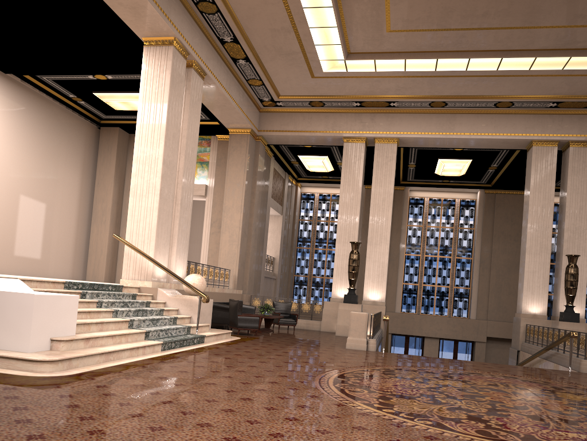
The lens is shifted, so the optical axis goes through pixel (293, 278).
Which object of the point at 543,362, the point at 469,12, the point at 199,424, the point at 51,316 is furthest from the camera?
the point at 543,362

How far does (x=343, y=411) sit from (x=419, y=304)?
747 inches

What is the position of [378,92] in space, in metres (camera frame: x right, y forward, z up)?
(2.55, 15.14, 5.56)

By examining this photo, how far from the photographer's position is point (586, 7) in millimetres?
10392

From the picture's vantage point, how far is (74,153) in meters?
16.7

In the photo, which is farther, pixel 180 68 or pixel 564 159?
pixel 564 159

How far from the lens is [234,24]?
11.8 metres

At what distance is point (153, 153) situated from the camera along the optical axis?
10.8m

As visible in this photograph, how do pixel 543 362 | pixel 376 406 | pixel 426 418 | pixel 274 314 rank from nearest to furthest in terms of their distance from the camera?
pixel 426 418 → pixel 376 406 → pixel 543 362 → pixel 274 314

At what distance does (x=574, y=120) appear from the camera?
592 inches

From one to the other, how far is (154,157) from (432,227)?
15325 mm

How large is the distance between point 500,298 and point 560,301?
6.72 m

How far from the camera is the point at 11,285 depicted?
636 cm

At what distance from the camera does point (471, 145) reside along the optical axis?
16305 millimetres

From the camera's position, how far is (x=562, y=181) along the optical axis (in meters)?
15.7

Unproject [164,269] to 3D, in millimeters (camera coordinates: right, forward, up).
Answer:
(-2543, 9936, 176)

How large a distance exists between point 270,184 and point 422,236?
7889mm

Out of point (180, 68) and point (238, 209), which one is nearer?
point (180, 68)

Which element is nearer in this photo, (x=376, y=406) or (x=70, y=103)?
(x=376, y=406)

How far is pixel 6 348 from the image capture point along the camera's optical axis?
5.74 metres

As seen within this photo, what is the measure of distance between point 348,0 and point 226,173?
7.13 meters

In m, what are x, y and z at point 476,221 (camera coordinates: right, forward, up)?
(8.06, 22.23, 2.49)

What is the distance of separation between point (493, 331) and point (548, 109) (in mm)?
9598
